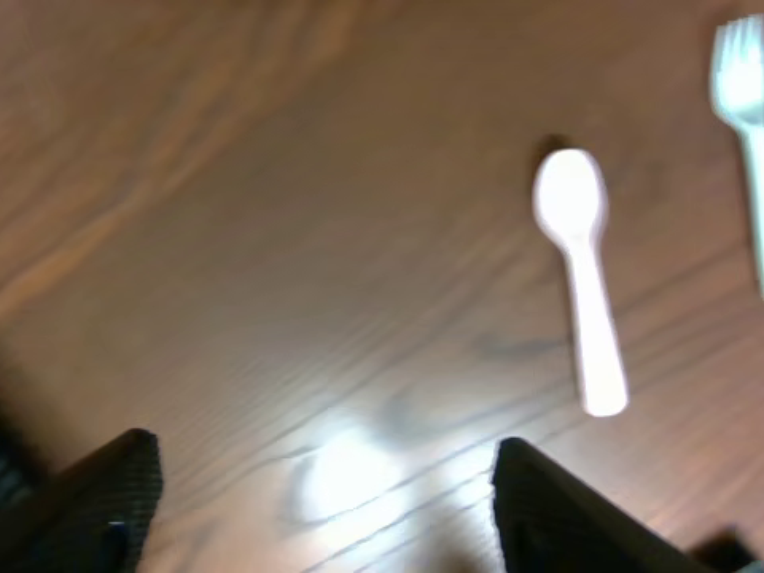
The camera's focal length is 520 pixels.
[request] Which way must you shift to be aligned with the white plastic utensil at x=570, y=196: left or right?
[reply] right
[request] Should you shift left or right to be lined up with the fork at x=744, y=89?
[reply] right
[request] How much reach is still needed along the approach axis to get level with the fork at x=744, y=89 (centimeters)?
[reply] 22.8
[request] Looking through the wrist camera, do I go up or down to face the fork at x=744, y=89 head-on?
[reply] up
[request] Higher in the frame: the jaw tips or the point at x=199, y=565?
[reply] the jaw tips
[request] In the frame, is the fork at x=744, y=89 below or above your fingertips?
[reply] above
